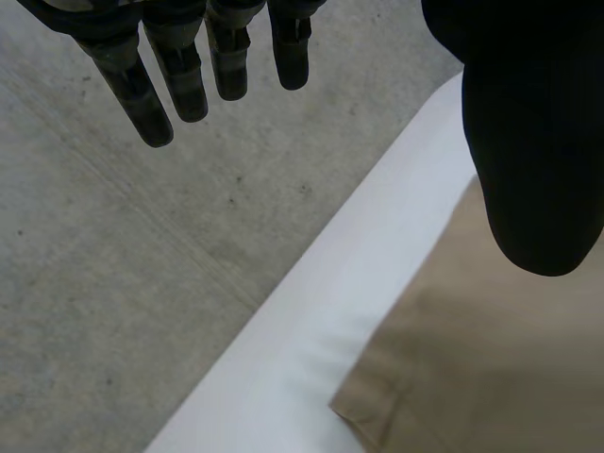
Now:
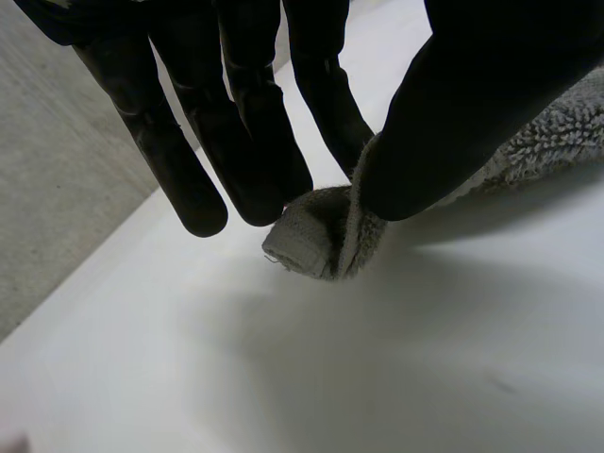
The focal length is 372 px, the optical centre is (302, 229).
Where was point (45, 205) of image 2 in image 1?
[174, 329]
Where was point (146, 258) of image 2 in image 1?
[253, 416]
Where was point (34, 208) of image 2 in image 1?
[166, 333]
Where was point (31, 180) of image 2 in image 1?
[163, 310]
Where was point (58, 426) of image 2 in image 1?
out of view
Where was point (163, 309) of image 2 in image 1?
out of view
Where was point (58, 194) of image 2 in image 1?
[183, 319]
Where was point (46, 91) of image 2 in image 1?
[174, 232]
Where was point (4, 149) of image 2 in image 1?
[144, 287]
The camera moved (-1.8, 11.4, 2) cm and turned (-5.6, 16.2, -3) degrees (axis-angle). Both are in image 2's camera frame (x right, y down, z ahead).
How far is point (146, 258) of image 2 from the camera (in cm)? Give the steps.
Same point in image 1: (253, 416)
Lens distortion: small
With the camera's turn undone = (253, 416) rotated by (5.6, -16.2, 3) degrees = (134, 380)
Parallax in y = 380 - 258 = 122 px
Pixels from centre = 380 - 229 = 151 px
Depth = (focal length · move down - pixels from centre · move ahead) / parallax = (372 · 11.4 - 151 · 2) / 122 = (4240.8 - 302) / 122 = 3938.8 / 122 = 32.3 cm
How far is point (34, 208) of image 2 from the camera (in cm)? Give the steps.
Same point in image 1: (166, 333)
Lens distortion: small
With the camera's turn undone = (166, 333) rotated by (5.6, -16.2, 3) degrees = (29, 297)
Parallax in y = 297 - 208 = 89 px
Pixels from centre = 297 - 229 = 68 px
Depth = (focal length · move down - pixels from centre · move ahead) / parallax = (372 · 11.4 - 68 · 2) / 89 = (4240.8 - 136) / 89 = 4104.8 / 89 = 46.1 cm
